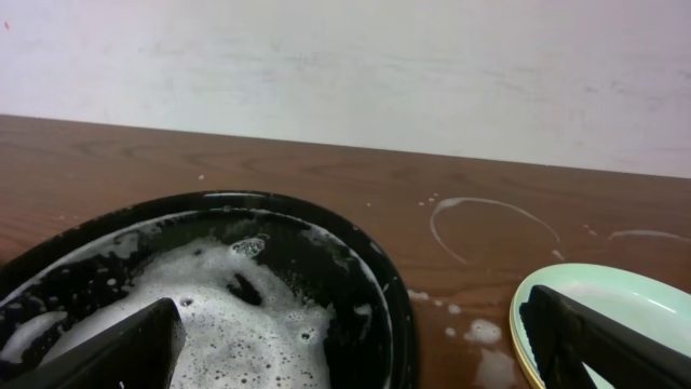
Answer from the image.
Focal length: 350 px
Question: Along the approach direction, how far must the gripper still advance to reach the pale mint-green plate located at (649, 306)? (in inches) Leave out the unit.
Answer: 6.9

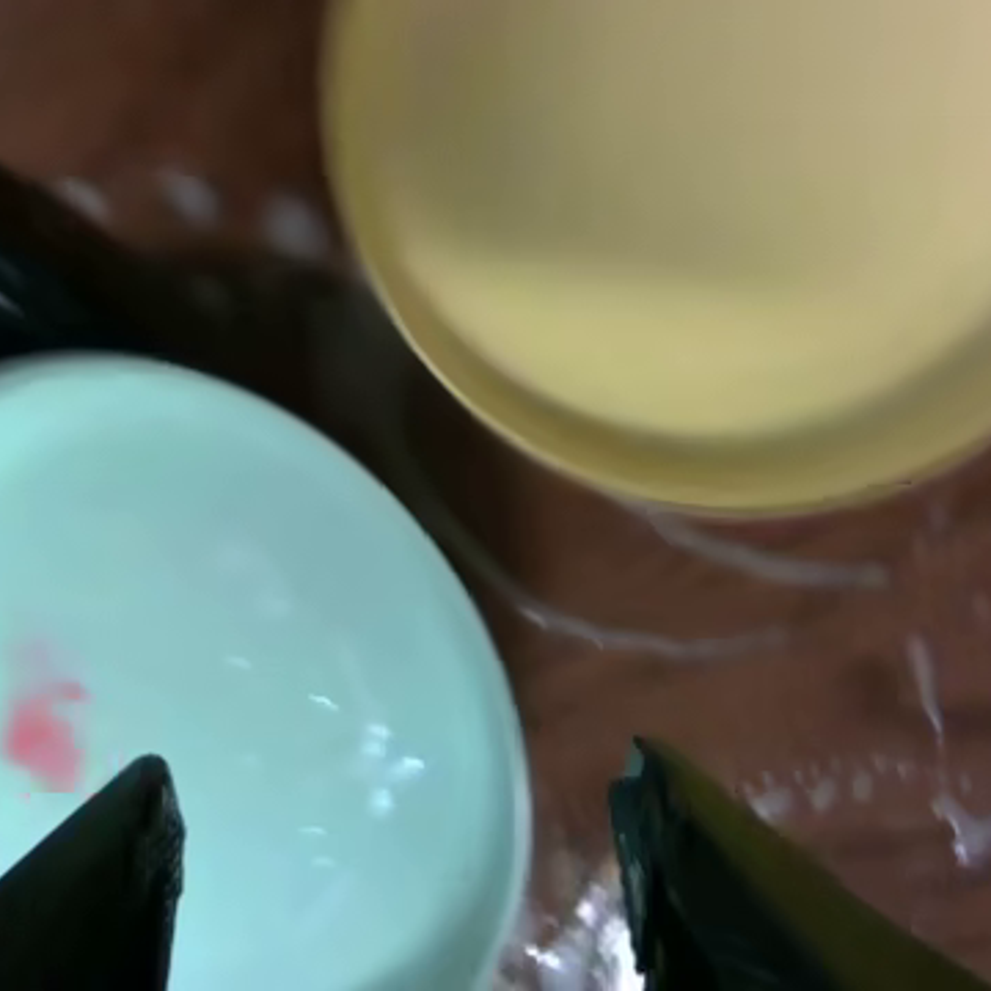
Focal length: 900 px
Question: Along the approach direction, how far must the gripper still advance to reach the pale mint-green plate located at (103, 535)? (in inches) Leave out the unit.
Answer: 4.9

